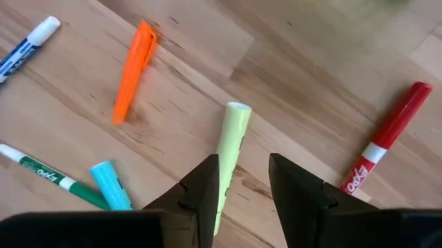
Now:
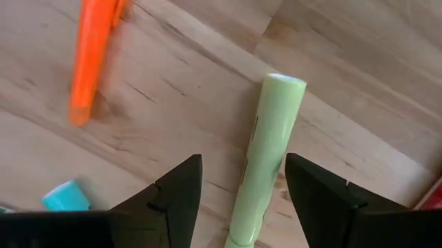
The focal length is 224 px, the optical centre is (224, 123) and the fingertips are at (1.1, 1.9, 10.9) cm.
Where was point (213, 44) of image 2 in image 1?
[199, 82]
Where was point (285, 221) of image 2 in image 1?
[244, 202]
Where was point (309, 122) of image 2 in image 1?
[256, 133]
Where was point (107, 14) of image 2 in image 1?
[140, 62]
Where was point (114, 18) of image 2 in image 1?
[144, 64]
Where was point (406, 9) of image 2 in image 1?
[313, 70]
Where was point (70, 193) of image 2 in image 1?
[107, 168]
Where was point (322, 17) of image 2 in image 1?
[264, 71]
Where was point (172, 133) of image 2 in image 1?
[172, 134]
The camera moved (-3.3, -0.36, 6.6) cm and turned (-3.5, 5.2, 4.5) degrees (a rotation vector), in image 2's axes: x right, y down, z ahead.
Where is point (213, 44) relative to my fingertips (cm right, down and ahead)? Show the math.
Match in image 1: (199, 82)
Lens distortion: small
With the camera's turn undone = (199, 82) rotated by (3.5, -5.2, -4.5) degrees = (174, 70)
Disparity in x = 174 - 213 = -39 px
Pixels from centre = 174 - 224 = -50 px
Depth = (focal length * move right - pixels from centre * move ahead) / disparity = (224 * (-3.3) - (-50) * 6.6) / (-39) = (-739.2 - (-330)) / (-39) = -409.2 / (-39) = 10.5 cm
Right of the camera = (x - centre x) * depth / focal length = (213 - 224) * 10.5 / 224 = -0.5 cm
Down from the camera = (y - centre y) * depth / focal length = (44 - 123) * 10.5 / 224 = -3.7 cm
Offset = (right, down, depth) - fingertips = (-0.5, -3.7, 10.5) - (1.1, 1.9, 10.9) = (-1.6, -5.6, -0.4) cm
Between the fingers? no
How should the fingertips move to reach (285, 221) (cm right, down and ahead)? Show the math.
Match in image 1: (244, 202)
Lens distortion: small
With the camera's turn undone = (244, 202) rotated by (3.5, -5.2, -4.5) degrees = (229, 186)
Disparity in x = 229 - 285 = -56 px
Pixels from centre = 229 - 224 = 5 px
Depth = (focal length * move right - pixels from centre * move ahead) / disparity = (224 * (-3.3) - 5 * 6.6) / (-56) = (-739.2 - 33) / (-56) = -772.2 / (-56) = 13.8 cm
Right of the camera = (x - centre x) * depth / focal length = (285 - 224) * 13.8 / 224 = 3.8 cm
Down from the camera = (y - centre y) * depth / focal length = (221 - 123) * 13.8 / 224 = 6.0 cm
Offset = (right, down, depth) - fingertips = (3.8, 6.0, 13.8) - (1.1, 1.9, 10.9) = (2.7, 4.1, 2.9) cm
Between the fingers? no
